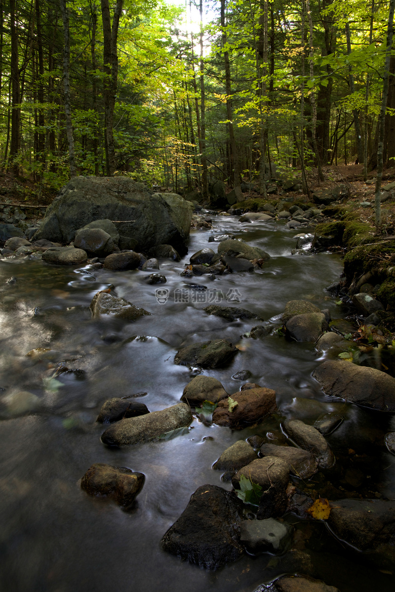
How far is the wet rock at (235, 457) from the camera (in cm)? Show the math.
Edges: (213, 469), (249, 444)
True size ≈ 34.1 cm
Apparent size = sqrt((249 - 213)^2 + (469 - 444)^2) = 44 px
Focal length ≈ 320 px
Distance = focal length * true size / apparent size = 320 * 34.1 / 44 = 248.0 cm
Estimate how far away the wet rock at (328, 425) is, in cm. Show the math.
Edges: (319, 432), (338, 413)
True size ≈ 24.3 cm
Apparent size = sqrt((338 - 319)^2 + (432 - 413)^2) = 27 px
Distance = focal length * true size / apparent size = 320 * 24.3 / 27 = 288.0 cm
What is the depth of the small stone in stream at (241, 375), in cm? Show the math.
Edges: (232, 375), (251, 375)
True size ≈ 22.6 cm
Apparent size = 251 - 232 = 19 px
Distance = focal length * true size / apparent size = 320 * 22.6 / 19 = 380.6 cm
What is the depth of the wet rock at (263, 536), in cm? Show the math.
Edges: (240, 534), (292, 534)
True size ≈ 31.4 cm
Apparent size = 292 - 240 = 52 px
Distance = focal length * true size / apparent size = 320 * 31.4 / 52 = 193.2 cm
